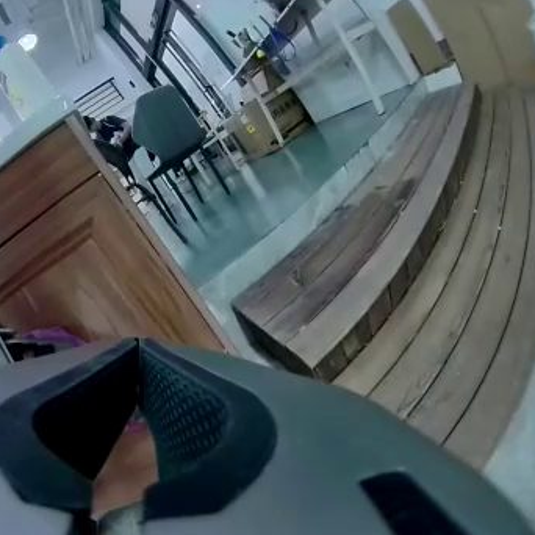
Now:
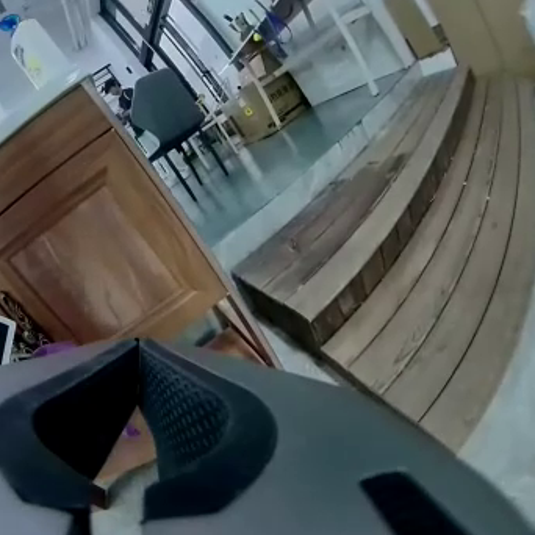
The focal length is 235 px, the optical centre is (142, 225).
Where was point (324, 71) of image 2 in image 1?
[328, 87]
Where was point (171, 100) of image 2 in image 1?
[172, 116]
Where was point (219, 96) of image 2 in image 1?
[222, 111]
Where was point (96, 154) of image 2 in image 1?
[82, 200]
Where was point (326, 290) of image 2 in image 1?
[330, 333]
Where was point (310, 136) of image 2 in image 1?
[314, 157]
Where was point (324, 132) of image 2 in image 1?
[329, 152]
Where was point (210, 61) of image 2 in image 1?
[212, 76]
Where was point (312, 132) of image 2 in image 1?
[316, 151]
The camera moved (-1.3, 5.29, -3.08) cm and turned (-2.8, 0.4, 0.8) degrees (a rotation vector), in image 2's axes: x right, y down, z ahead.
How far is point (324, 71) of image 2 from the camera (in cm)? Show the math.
Same point in image 1: (328, 87)
Lens distortion: too large to triangulate
Depth by eye: about 142.1 cm
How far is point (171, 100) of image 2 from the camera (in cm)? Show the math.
Same point in image 1: (172, 116)
Lens distortion: too large to triangulate
Depth by eye: about 134.7 cm
